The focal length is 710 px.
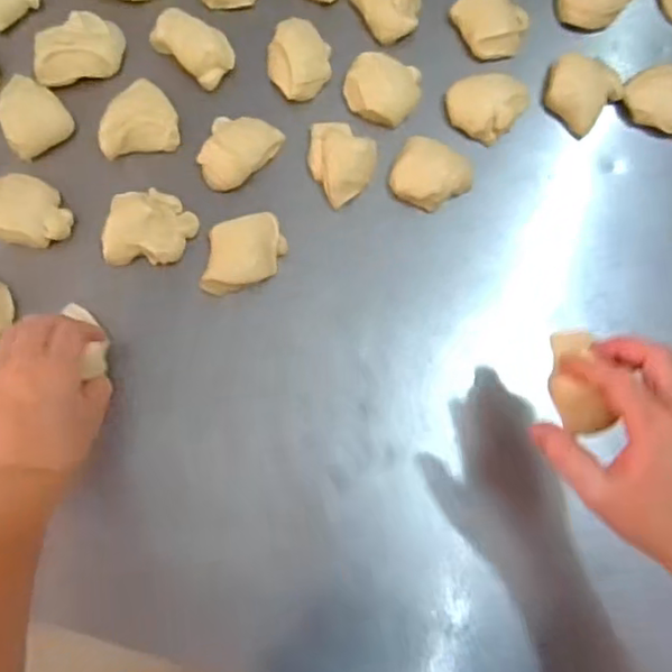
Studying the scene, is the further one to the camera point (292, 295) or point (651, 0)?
point (651, 0)

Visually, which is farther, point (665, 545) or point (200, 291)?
point (200, 291)

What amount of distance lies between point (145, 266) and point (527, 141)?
1.197ft

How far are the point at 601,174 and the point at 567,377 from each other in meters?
0.282

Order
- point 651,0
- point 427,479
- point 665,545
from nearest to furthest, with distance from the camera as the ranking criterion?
point 665,545 → point 427,479 → point 651,0

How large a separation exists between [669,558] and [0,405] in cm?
44.2

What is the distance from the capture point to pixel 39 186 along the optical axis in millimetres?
601

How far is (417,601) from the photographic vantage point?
58.7 centimetres

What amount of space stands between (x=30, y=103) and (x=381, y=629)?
0.536 m

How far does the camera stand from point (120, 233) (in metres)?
0.599

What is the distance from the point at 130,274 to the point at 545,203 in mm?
383

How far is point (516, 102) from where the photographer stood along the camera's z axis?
25.03 inches

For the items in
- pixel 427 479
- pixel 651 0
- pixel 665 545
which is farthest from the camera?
pixel 651 0

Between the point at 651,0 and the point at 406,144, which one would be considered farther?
the point at 651,0

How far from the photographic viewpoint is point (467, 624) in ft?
1.916

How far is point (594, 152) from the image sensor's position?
65.7 centimetres

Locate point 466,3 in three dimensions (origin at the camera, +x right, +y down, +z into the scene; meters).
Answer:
(0.119, -0.303, 0.648)

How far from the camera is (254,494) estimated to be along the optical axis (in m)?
0.605

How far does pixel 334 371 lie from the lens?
1.973ft

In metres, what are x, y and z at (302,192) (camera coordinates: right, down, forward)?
(-0.030, -0.127, 0.629)

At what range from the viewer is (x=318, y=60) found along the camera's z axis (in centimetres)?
63.5

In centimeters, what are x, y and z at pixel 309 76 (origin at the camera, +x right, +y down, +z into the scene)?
(-2.4, -23.0, 63.1)

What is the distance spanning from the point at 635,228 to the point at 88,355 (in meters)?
0.494
